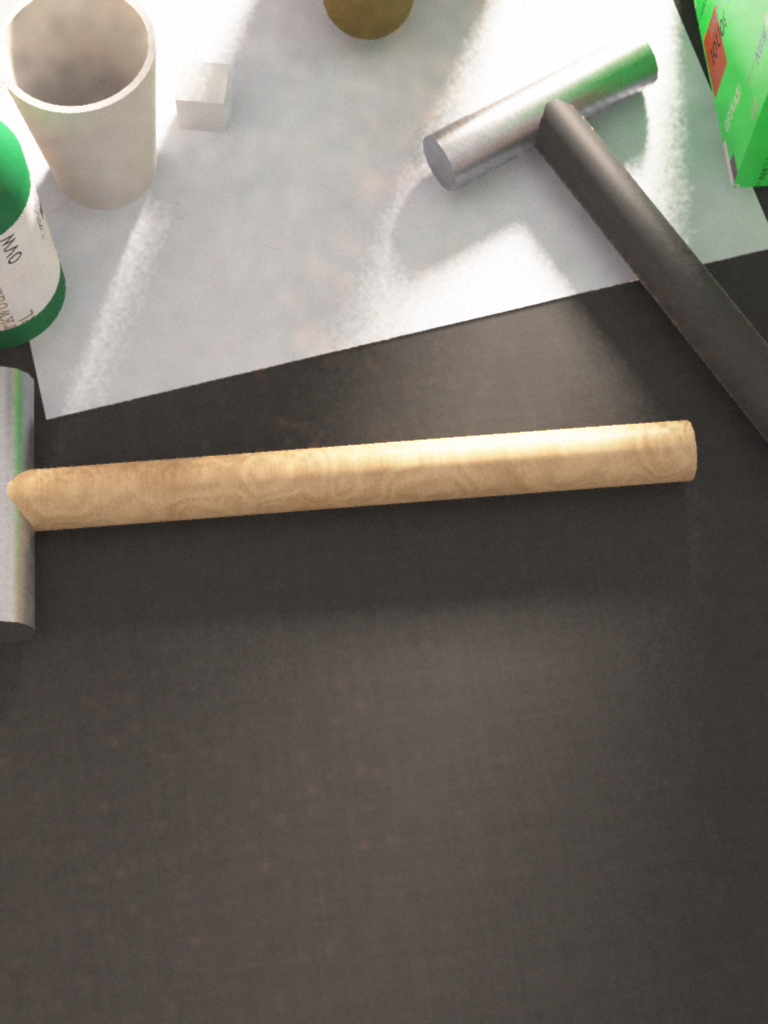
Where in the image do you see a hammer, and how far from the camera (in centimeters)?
(611, 199), 69.1 centimeters

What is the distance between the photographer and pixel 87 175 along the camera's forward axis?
2.240 ft

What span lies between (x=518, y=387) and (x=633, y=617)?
0.112 metres

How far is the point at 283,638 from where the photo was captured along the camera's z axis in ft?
2.097

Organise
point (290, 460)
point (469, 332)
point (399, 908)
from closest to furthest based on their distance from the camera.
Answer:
point (399, 908)
point (290, 460)
point (469, 332)

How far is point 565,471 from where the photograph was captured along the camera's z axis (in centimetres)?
64.5

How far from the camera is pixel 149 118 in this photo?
2.201 feet

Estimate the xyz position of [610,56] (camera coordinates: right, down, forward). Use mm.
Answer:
(102, -204, 717)

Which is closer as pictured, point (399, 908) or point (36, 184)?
point (399, 908)

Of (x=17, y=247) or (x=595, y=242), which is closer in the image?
(x=17, y=247)

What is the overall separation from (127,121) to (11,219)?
7.2 cm

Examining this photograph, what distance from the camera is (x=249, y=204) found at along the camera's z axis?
0.716 m

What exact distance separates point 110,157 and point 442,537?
212 mm

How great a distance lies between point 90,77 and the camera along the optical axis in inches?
27.56

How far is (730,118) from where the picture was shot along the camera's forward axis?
0.715m

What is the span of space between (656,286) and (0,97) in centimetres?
31.2

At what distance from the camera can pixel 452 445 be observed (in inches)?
25.43

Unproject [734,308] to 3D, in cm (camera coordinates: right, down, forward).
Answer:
(14.7, -8.5, 67.2)
